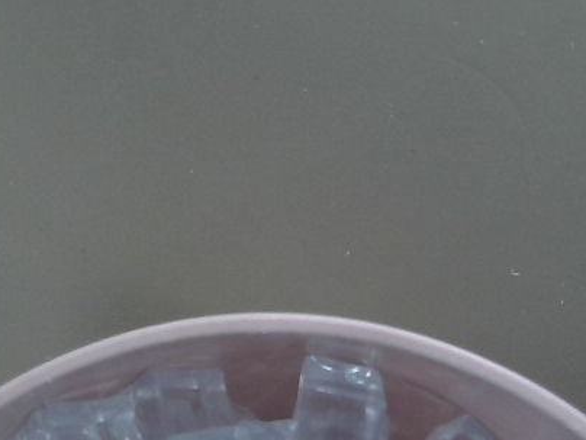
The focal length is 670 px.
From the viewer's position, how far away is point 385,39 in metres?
0.230

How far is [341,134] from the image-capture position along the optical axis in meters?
0.228

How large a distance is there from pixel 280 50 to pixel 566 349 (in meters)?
0.137

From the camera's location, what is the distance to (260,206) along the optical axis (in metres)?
0.226

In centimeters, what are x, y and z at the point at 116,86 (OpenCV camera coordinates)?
(-5.9, -4.5, 22.9)

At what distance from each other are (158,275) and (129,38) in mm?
80

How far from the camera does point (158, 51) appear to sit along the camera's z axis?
230 mm

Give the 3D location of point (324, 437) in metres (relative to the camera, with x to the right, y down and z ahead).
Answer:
(0.008, 0.053, 0.163)

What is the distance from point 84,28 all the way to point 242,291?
103 millimetres

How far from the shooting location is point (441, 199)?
0.226 metres

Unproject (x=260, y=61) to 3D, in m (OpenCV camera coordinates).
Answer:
(-0.011, -0.053, 0.230)

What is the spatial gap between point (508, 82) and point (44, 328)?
0.175 m

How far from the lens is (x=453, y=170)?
226 millimetres

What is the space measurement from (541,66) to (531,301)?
3.08 inches

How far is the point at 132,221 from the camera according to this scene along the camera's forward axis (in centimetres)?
22.6

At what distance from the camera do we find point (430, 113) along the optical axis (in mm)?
228

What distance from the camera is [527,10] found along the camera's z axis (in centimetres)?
23.0

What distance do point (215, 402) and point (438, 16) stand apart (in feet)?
0.486
